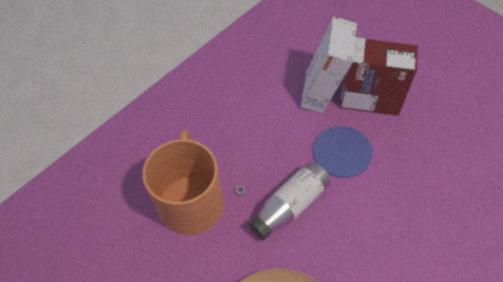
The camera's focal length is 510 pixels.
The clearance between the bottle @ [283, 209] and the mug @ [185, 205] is 44 millimeters.
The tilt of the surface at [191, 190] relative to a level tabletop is 0°.
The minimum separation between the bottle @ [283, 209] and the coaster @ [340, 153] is 18 millimeters.
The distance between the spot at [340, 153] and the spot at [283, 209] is 142 millimeters.
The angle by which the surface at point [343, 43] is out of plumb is 77°.
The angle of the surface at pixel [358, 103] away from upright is 0°.
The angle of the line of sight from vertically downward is 33°.
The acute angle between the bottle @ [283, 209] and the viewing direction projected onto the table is 48°.
